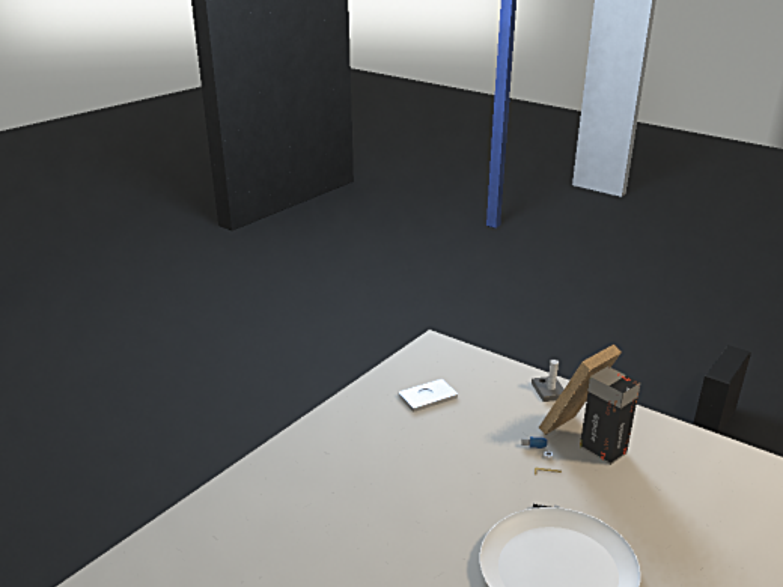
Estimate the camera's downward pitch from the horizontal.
around 27°
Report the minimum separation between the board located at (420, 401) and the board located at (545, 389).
around 14.3cm
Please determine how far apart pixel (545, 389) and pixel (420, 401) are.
around 22.4cm
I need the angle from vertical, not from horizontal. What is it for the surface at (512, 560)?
around 90°
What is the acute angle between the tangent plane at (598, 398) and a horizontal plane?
around 90°
